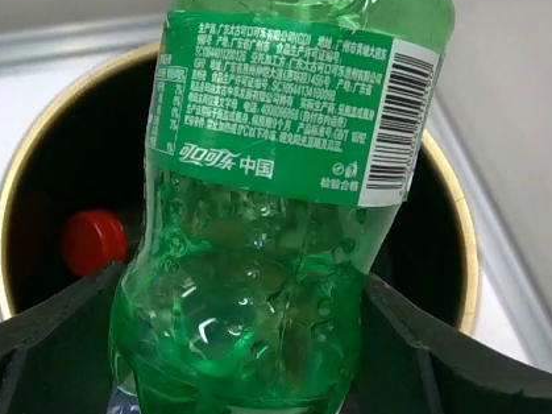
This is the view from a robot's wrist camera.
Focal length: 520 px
Is pixel <78, 148> set back farther from the camera than pixel <133, 302>? (Y/N)
Y
Find the depth of pixel <456, 305>.
24.3cm
How much distance separates the camera from pixel <370, 249>?
12.7cm
How far away does pixel <270, 282> sit from the point where this was shot?
11.7cm
